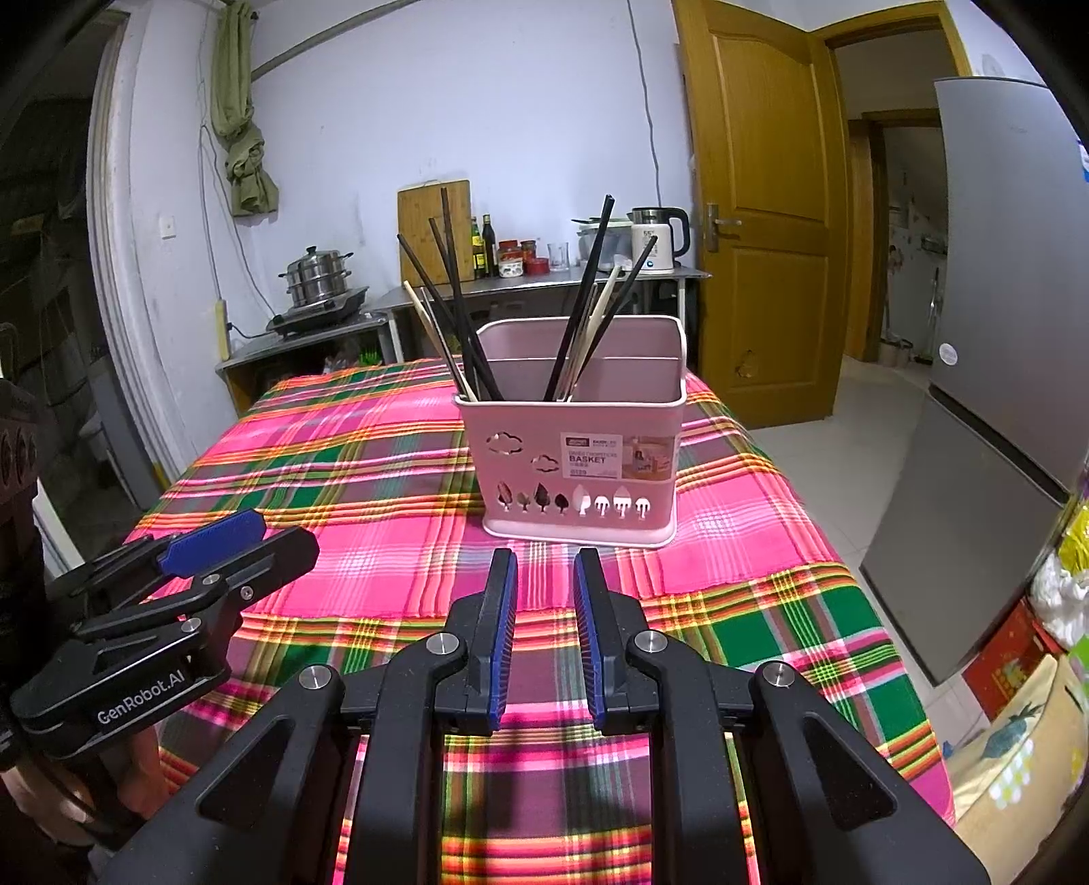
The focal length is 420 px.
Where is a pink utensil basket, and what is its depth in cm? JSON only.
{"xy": [584, 468], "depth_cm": 26.7}
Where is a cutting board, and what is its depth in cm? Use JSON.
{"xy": [417, 204], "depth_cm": 142.9}
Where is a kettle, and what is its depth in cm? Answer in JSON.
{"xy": [648, 219], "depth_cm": 120.1}
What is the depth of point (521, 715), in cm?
18.6
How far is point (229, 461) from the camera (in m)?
0.47
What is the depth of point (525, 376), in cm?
28.9
